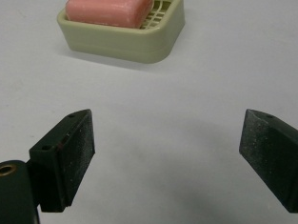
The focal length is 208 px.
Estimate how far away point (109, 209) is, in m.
0.133
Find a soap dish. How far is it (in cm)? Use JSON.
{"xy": [130, 40], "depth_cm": 18.8}
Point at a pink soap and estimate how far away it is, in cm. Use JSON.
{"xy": [107, 10], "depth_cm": 19.0}
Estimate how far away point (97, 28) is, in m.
0.193
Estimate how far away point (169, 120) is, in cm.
16.3
